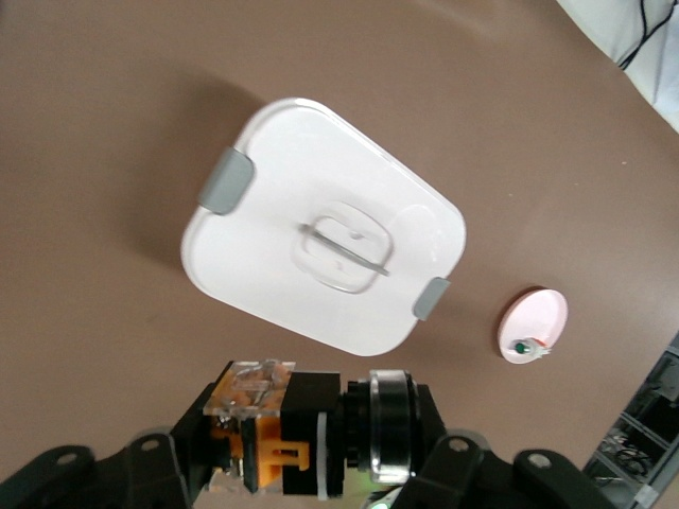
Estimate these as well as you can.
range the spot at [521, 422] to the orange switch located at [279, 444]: 1.10 m
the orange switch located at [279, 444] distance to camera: 0.12 m
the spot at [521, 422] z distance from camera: 1.04 m
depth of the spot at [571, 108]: 0.74 m
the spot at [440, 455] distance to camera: 0.11 m
